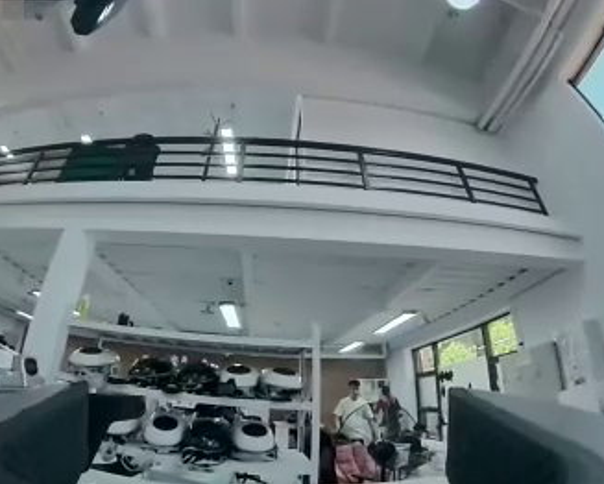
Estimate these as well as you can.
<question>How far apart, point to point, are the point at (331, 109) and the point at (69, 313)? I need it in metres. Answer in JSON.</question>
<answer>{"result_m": 4.2}</answer>
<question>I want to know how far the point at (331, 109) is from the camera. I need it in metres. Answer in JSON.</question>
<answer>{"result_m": 4.1}</answer>
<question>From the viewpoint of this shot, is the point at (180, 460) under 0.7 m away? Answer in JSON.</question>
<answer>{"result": false}</answer>
